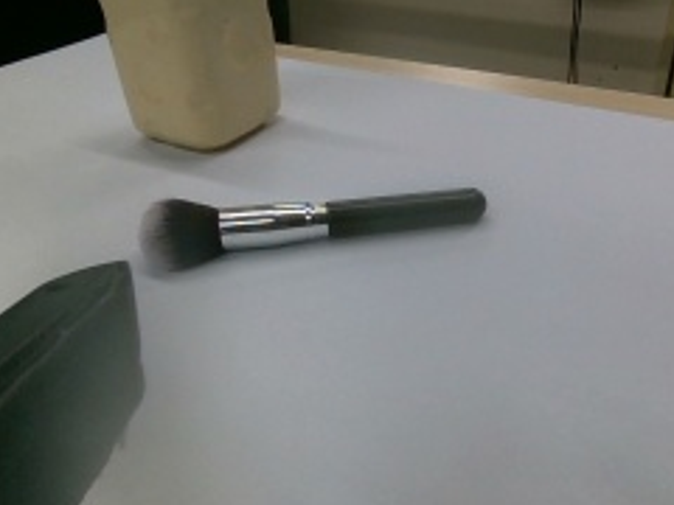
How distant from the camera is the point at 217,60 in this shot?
1.198 feet

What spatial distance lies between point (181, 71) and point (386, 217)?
0.159 metres

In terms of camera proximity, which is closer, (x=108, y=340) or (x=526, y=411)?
(x=108, y=340)

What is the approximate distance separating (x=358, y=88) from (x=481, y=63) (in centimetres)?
118.4

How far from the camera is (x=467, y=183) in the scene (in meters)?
0.336

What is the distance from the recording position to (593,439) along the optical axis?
0.626 feet

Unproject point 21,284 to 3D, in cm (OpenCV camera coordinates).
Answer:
(-14.5, 1.5, 29.3)

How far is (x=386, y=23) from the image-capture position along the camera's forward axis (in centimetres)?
163.5

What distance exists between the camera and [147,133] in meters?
0.411

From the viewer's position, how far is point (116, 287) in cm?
8.5

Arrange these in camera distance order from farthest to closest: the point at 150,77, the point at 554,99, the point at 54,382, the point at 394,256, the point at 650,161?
the point at 554,99, the point at 150,77, the point at 650,161, the point at 394,256, the point at 54,382

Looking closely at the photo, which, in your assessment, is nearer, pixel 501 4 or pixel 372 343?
pixel 372 343

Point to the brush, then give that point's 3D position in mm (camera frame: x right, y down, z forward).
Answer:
[310,223], at (-12, -14, 293)

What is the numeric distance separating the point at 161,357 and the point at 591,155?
10.33 inches

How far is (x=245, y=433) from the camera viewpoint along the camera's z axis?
209 mm

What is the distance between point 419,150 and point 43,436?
12.96 inches

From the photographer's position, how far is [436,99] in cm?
44.6

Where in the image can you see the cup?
(189,40)

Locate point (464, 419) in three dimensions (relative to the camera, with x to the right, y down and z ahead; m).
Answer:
(0.043, 0.056, 0.204)
